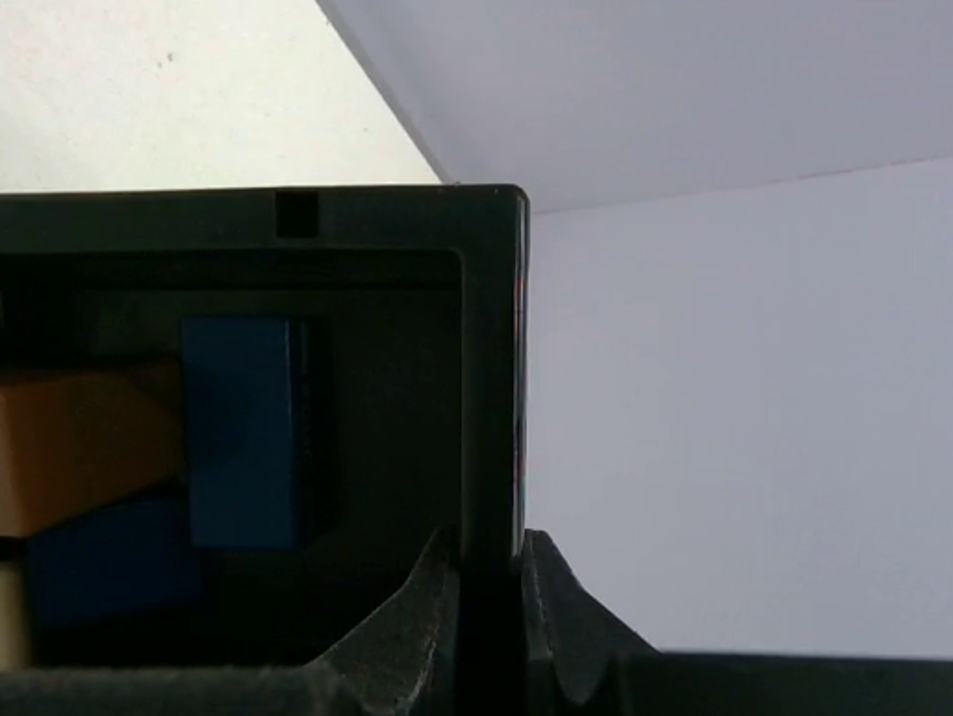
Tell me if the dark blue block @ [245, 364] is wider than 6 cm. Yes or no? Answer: no
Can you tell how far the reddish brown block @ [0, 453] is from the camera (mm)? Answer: 120 mm
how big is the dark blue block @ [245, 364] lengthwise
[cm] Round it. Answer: 5 cm
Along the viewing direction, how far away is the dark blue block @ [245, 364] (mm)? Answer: 151 mm
